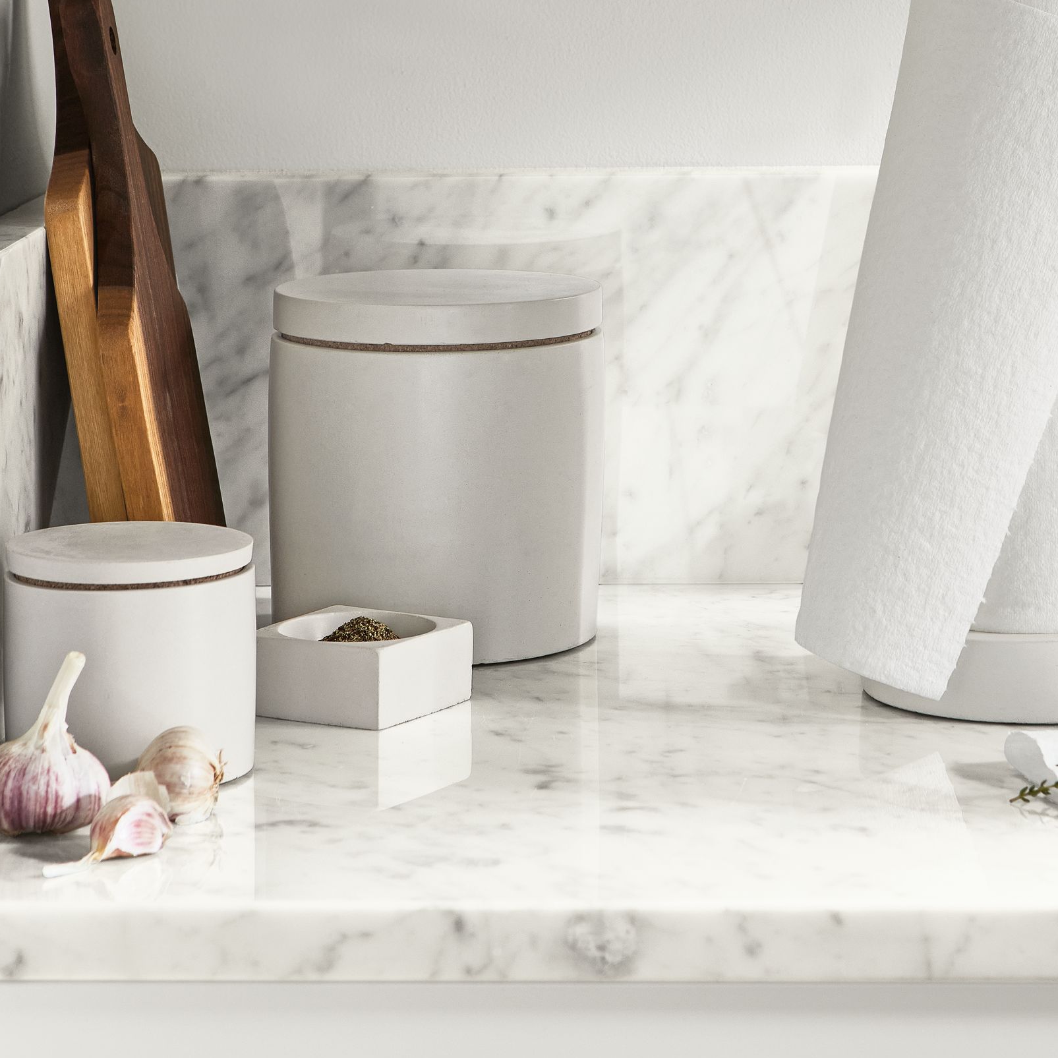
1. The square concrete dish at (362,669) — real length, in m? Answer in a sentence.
The overall length of the square concrete dish at (362,669) works out to 0.09m.
